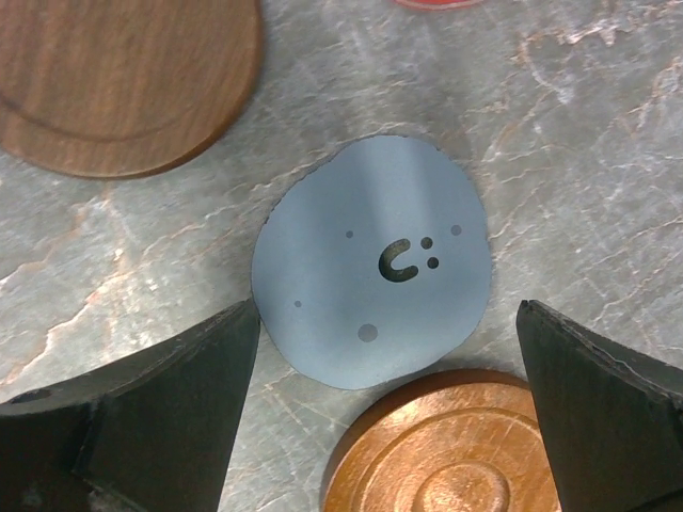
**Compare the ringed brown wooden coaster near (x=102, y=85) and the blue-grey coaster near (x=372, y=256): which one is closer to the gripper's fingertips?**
blue-grey coaster

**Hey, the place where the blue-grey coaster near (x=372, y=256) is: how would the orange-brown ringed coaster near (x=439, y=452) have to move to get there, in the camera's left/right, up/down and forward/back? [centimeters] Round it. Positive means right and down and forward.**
-2, -7, -2

